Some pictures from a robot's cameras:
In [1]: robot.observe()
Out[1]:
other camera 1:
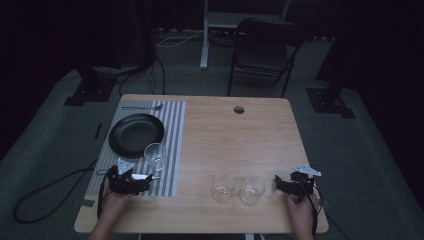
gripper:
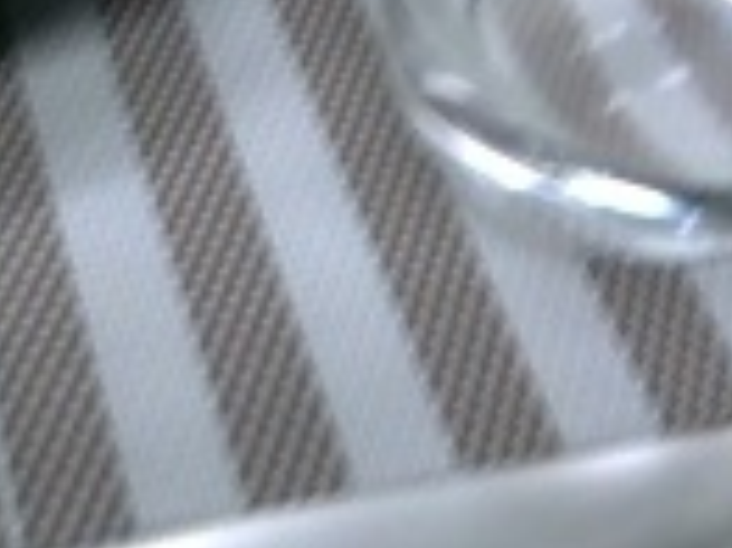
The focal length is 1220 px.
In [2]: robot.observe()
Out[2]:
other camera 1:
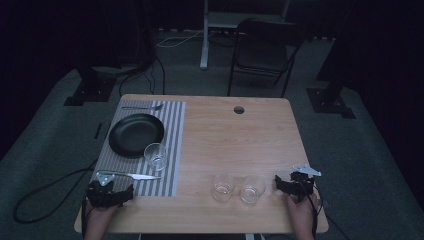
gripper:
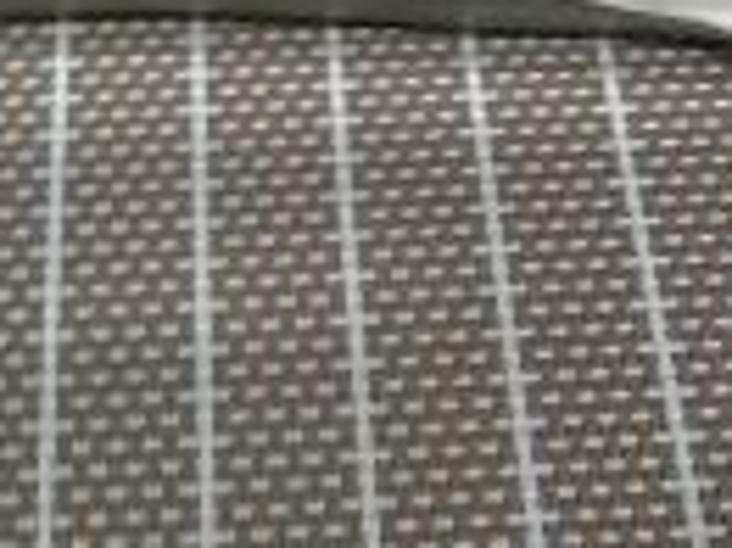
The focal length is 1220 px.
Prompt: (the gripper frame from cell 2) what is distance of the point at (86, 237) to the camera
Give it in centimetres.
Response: 10.5

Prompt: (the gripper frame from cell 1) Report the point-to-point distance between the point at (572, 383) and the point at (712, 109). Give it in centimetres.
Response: 4.4

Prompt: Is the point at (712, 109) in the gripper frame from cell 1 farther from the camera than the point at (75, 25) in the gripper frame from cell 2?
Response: Yes.

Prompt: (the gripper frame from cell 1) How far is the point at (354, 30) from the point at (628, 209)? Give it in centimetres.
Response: 4.2

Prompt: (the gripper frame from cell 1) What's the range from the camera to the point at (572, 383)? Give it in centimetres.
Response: 13.4

